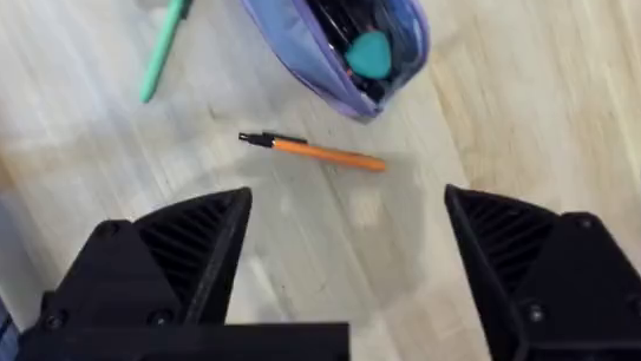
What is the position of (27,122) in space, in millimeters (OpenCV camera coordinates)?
(-258, -52, 394)

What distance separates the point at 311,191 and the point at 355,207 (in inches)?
1.88

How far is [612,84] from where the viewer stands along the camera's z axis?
17.48 inches

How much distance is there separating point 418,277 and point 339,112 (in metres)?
0.190

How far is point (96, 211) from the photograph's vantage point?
0.409 meters

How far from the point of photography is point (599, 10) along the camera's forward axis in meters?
0.432

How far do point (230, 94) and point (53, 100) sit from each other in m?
0.154

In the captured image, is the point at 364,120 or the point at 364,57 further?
the point at 364,120

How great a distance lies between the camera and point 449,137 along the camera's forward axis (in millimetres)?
433

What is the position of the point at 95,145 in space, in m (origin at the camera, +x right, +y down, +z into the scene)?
(-0.204, -0.032, 0.402)

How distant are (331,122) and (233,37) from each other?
12.0 centimetres

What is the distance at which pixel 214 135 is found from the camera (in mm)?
411

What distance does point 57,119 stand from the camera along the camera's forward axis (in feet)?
1.299

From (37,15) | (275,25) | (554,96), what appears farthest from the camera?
(554,96)

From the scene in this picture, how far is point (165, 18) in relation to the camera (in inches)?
15.46

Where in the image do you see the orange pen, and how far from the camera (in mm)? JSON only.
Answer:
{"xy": [313, 151], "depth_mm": 413}

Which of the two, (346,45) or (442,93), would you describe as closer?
(346,45)

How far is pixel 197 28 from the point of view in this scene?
1.302 ft
